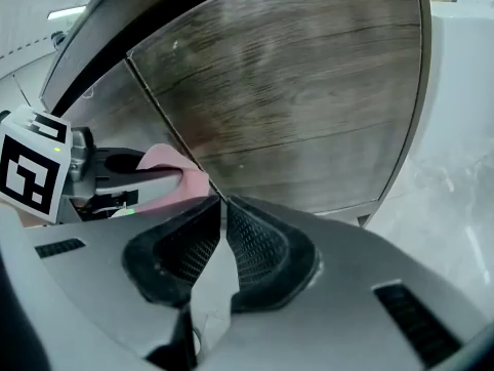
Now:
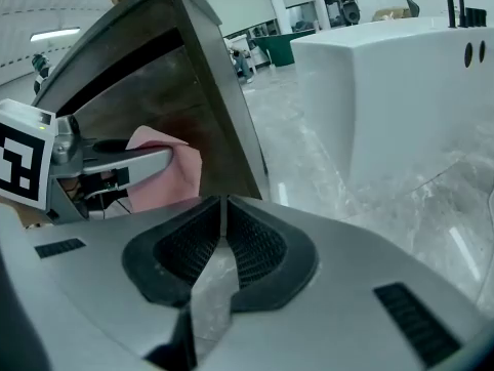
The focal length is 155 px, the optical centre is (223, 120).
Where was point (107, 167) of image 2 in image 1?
moved
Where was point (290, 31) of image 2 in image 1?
hidden
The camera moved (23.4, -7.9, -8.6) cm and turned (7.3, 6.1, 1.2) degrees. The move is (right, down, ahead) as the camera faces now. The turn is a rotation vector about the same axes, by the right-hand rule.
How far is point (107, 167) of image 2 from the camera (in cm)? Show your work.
In image 1: it moved, so can't triangulate
Depth by eye ~ 12.0 cm
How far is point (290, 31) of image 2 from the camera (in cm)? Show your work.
In image 1: hidden, so can't triangulate
Depth by eye ~ 301.3 cm
